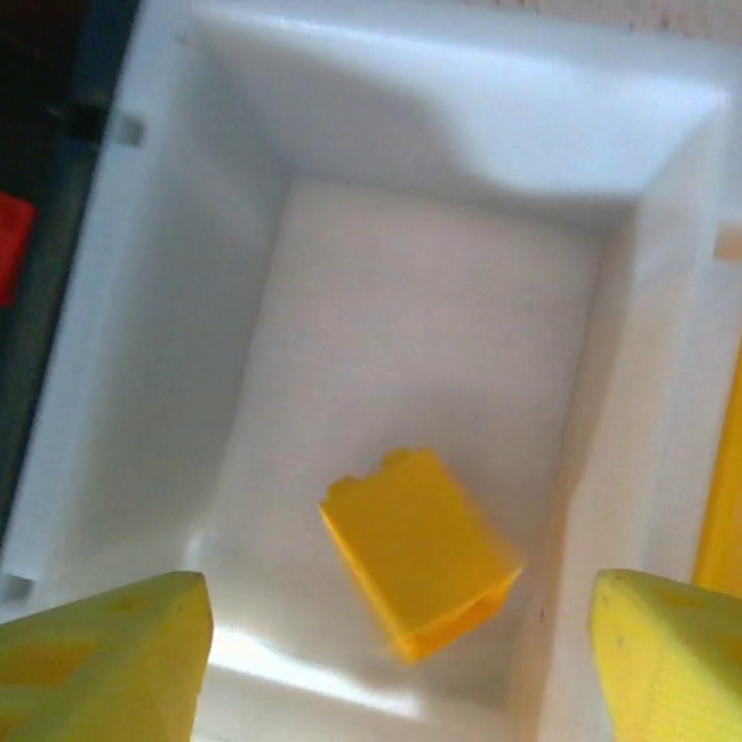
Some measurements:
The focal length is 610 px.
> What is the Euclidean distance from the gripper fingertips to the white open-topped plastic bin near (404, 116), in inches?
Around 4.1 inches
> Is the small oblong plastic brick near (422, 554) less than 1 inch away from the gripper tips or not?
No
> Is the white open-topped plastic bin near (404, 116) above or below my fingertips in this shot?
Above
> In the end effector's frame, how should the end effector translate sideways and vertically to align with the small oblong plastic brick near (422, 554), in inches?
Right by 0.2 inches / down by 1.1 inches
